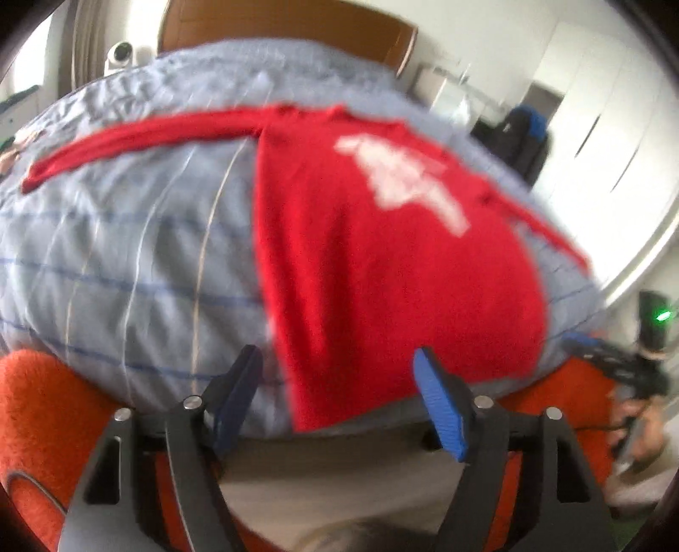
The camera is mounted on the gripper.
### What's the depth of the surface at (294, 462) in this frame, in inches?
The surface at (294, 462) is at a depth of 19.5 inches.

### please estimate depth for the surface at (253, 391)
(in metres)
Measured from the camera, the surface at (253, 391) is 0.092 metres away.

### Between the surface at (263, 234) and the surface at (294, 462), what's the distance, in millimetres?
The distance from the surface at (263, 234) to the surface at (294, 462) is 557 millimetres.

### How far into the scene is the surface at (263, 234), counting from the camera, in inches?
The distance from the camera to the surface at (263, 234) is 6.9 inches.

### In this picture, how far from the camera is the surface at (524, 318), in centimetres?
Looking through the camera, the surface at (524, 318) is about 22.1 centimetres away.

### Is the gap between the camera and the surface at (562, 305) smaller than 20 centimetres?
No

